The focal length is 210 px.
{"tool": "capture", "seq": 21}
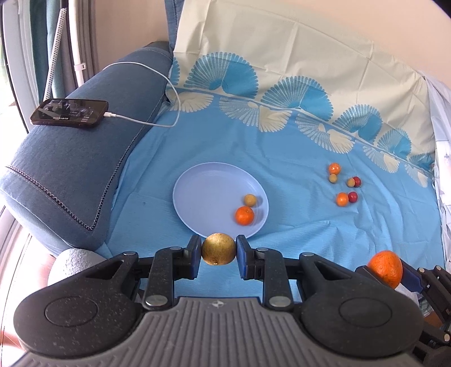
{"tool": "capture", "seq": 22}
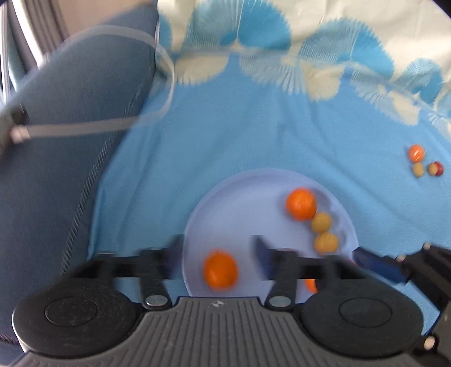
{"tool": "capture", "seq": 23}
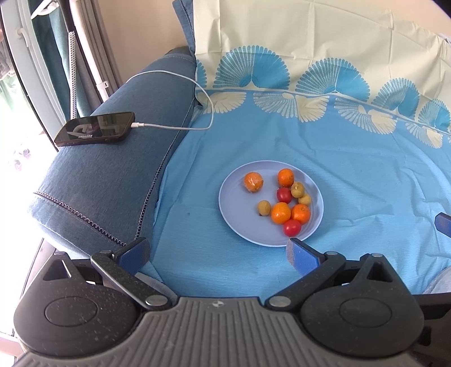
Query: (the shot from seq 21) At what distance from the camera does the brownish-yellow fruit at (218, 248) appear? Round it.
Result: about 13 cm
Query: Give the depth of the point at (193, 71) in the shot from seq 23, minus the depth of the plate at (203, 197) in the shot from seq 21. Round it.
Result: 16 cm
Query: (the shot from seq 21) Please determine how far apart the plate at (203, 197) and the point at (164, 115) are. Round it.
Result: about 32 cm
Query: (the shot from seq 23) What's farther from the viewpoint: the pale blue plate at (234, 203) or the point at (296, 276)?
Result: the pale blue plate at (234, 203)
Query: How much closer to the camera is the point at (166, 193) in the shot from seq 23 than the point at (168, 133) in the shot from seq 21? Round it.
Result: 12 cm
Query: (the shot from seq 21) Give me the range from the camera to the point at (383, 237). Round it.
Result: about 43 cm
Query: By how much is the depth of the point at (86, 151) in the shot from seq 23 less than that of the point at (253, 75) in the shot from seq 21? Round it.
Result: 35 cm
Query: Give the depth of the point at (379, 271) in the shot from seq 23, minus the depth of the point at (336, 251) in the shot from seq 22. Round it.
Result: -13 cm
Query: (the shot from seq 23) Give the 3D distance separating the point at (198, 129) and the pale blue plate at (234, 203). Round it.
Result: about 26 cm
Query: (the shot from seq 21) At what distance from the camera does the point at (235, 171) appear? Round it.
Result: about 47 cm
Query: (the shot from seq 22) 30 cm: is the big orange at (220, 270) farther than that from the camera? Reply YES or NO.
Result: NO
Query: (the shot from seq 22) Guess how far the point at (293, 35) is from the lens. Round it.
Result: about 37 cm
